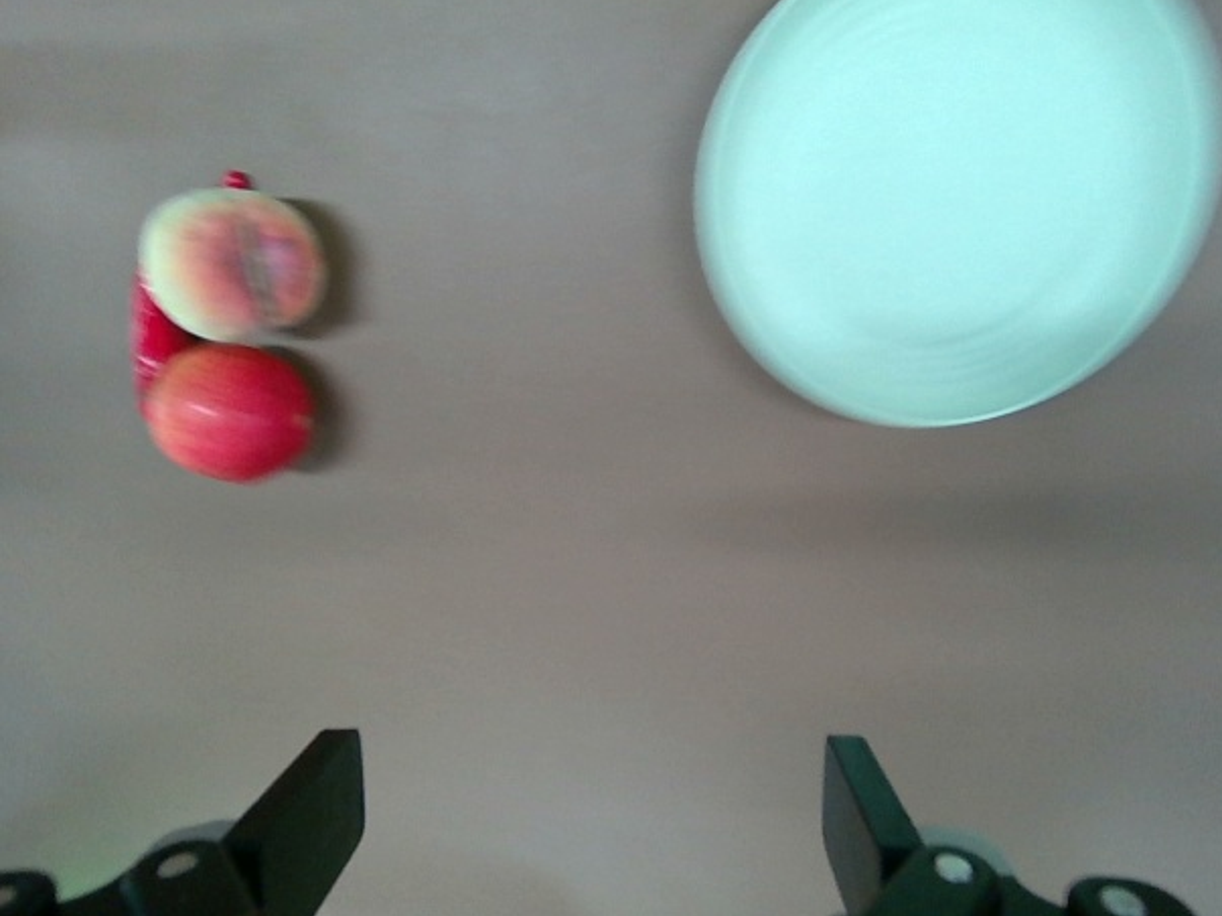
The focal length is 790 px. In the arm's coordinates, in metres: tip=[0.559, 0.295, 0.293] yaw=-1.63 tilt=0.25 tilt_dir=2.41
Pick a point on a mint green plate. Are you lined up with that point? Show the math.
Mint green plate: at (957, 187)
Spot straight below the gripper: (709, 416)
Gap right in the image ≈ 0.119 m
Gap up in the image ≈ 0.120 m
Image right, in the arm's axes = (cos(yaw), sin(yaw)) = (cos(-1.63), sin(-1.63)) = (-0.059, -0.998)
Image up, in the arm's axes = (-sin(yaw), cos(yaw)) = (0.998, -0.059)
Move = gap right · image right + gap up · image up = 0.119 · (-0.059, -0.998) + 0.120 · (0.998, -0.059) = (0.113, -0.126) m
New position = tip + move = (0.559, 0.295) + (0.113, -0.126) = (0.672, 0.169) m
Distance to move = √(0.113² + (-0.126)²) = 0.169 m
Lined up (within 0.02 m)? 0.169 ≥ 0.02, so no
